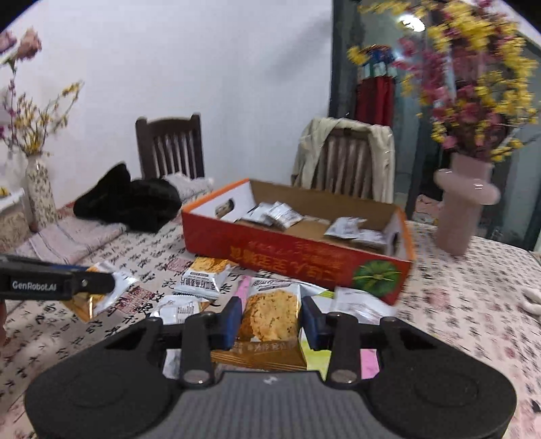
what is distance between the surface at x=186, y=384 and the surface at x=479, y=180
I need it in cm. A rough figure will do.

53 centimeters

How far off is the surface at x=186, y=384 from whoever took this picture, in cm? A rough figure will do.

5 centimeters or so.

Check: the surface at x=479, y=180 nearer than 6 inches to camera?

No

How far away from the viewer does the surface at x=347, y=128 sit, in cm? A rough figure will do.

115 centimeters.

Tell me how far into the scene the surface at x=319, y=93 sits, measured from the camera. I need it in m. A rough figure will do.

It's roughly 1.58 meters from the lens.

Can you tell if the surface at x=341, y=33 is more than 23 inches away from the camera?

Yes

